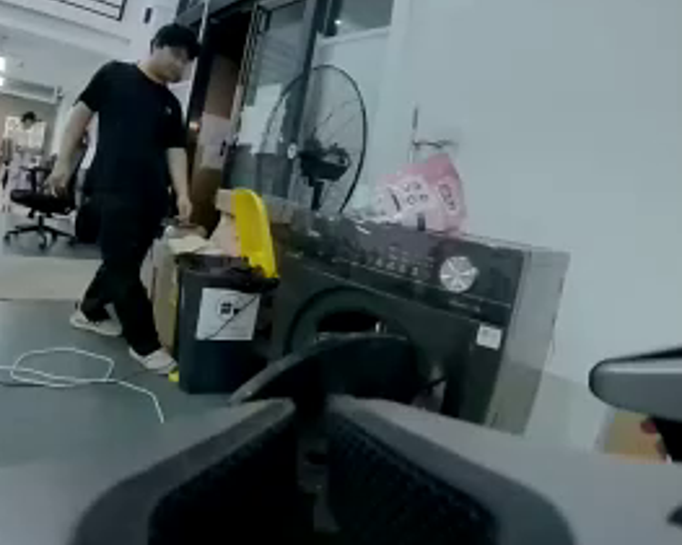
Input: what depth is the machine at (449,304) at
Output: about 0.72 meters
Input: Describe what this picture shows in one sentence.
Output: A person in black clothes and a dark cap walks near a black bin and a dark front-loading washing machine with a pink package on top, seen from behind a gripper.
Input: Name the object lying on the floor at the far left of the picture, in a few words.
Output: A white cable
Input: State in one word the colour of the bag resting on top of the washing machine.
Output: Pink
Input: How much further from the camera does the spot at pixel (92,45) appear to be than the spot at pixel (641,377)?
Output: about 4.02 meters
